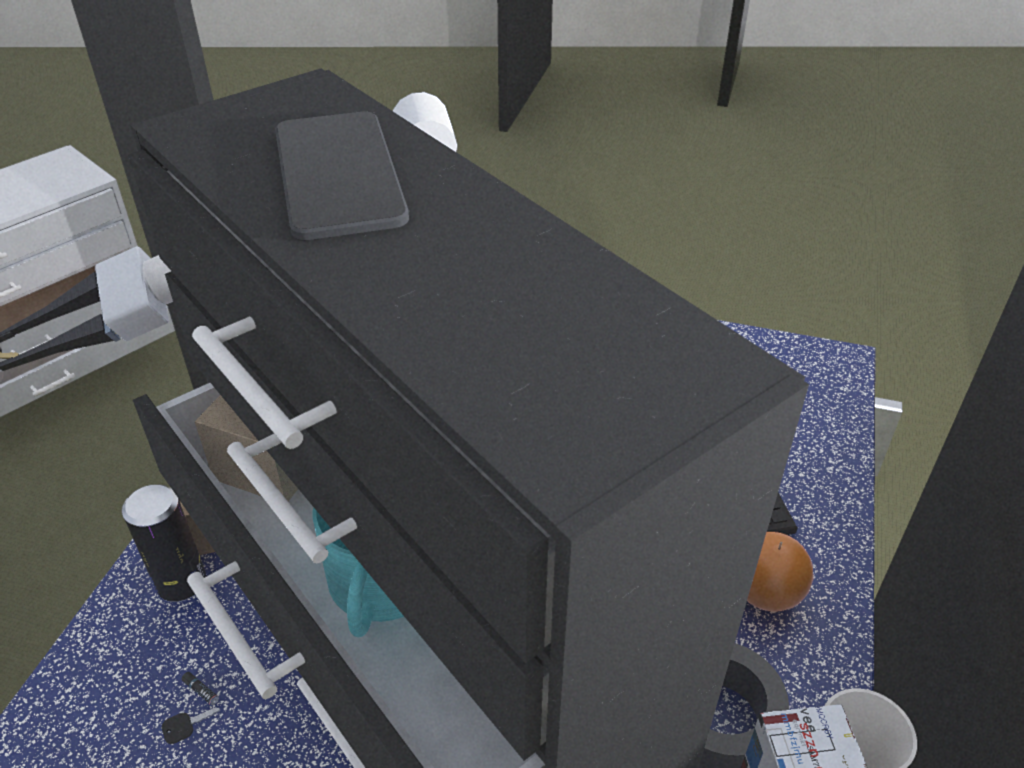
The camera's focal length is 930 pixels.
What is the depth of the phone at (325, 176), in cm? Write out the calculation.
Physical span ≈ 7.1 cm
Edges: (283, 183), (393, 166)
Span in the image = √((393 - 283)² + (183 - 166)²) = 111 px
Depth = focal length · physical span / span in the image = 930 · 7.1 / 111 = 59.5 cm
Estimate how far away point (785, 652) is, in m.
0.935
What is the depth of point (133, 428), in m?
2.380
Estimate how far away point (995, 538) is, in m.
1.068
